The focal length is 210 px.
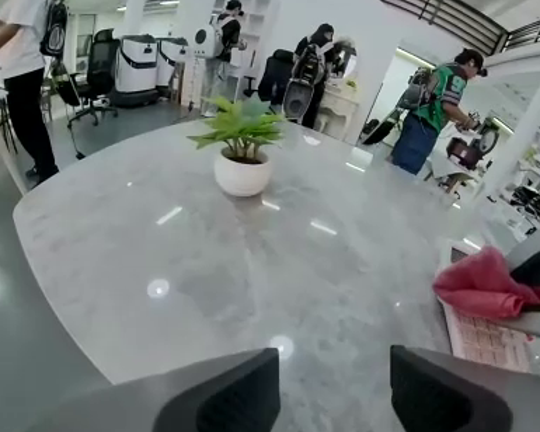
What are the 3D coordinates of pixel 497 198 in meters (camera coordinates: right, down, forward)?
(2.488, -0.315, 1.528)

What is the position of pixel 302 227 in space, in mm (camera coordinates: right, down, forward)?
(33, 12, 222)

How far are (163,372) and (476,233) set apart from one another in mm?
572

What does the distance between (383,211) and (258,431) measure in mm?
314

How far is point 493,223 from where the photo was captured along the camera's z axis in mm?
437

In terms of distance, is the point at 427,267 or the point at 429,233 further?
the point at 429,233

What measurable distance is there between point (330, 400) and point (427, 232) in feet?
0.972

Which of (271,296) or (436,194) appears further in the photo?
(436,194)

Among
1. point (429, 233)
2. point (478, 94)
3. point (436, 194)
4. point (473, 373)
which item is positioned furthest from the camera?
point (478, 94)

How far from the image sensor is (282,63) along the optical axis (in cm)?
296.5

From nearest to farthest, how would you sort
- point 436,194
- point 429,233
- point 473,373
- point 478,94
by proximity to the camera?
point 473,373, point 429,233, point 436,194, point 478,94

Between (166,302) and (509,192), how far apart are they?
9.876ft

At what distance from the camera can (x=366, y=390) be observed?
9.7 cm

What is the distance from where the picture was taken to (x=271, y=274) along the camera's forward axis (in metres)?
0.167

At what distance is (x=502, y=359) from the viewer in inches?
3.45

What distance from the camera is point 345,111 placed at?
2.859 m

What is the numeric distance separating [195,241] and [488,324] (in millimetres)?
288

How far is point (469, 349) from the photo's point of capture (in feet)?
0.333

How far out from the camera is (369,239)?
229 millimetres

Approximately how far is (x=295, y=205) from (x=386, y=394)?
211 mm

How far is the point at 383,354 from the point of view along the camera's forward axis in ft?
0.383

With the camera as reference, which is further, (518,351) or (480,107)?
(480,107)

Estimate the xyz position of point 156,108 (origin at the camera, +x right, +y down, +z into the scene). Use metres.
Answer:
(-1.780, -1.631, 3.146)
